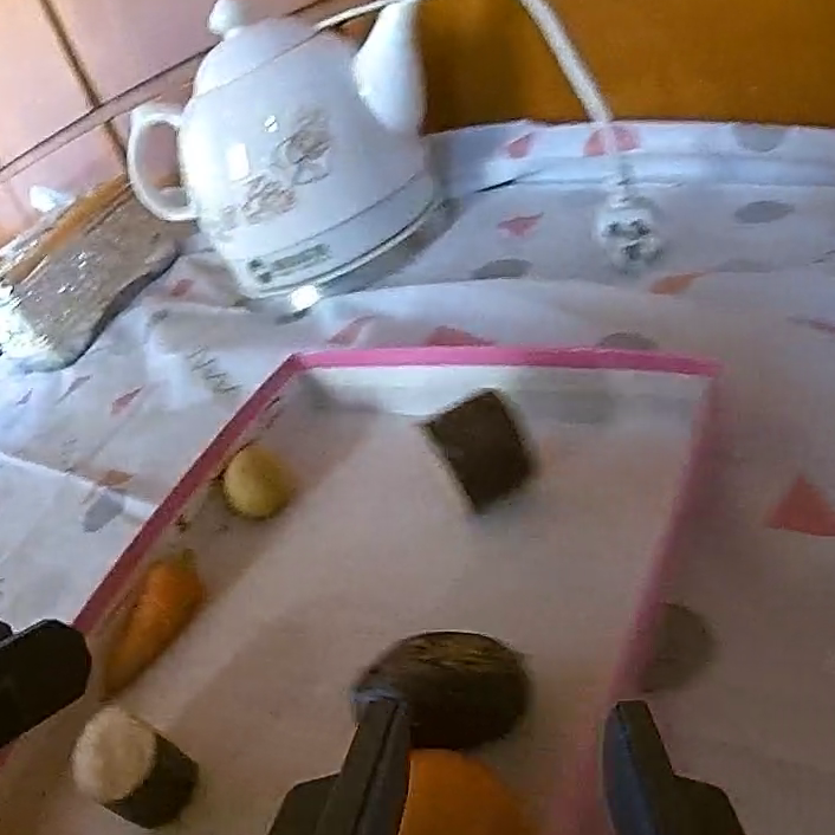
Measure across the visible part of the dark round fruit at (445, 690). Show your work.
Real span ~ 4.3 cm
Edges: (353, 690), (530, 690)
Span in the image = 530 - 353 = 177 px
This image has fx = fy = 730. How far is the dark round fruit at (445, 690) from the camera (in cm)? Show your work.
Distance = focal length * real span / span in the image = 730 * 4.3 / 177 = 17.7 cm
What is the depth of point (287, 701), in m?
0.213
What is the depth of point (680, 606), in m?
0.200
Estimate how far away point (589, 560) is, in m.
0.218
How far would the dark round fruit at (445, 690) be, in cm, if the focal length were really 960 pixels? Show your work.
Distance = focal length * real span / span in the image = 960 * 4.3 / 177 = 23.3 cm
